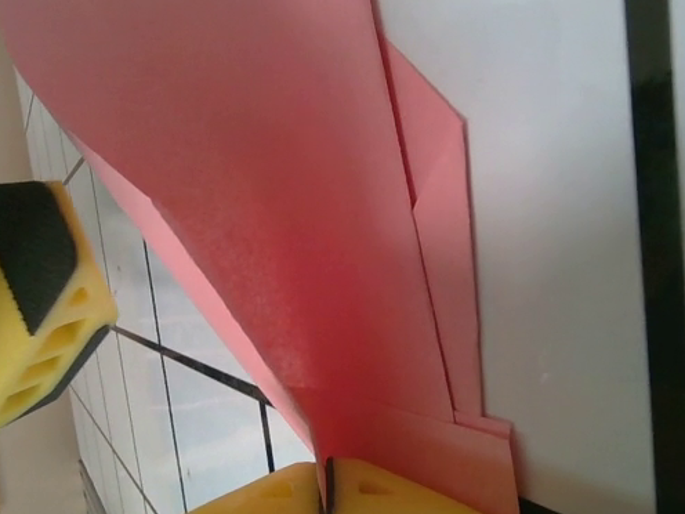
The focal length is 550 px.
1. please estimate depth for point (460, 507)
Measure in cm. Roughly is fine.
7 centimeters
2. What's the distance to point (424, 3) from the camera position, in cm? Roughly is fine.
7 centimeters
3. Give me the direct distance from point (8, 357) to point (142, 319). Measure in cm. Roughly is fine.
15 centimeters
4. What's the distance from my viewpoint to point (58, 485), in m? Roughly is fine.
0.67 meters
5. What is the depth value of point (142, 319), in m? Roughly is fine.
0.24 meters
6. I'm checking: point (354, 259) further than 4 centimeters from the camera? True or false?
true
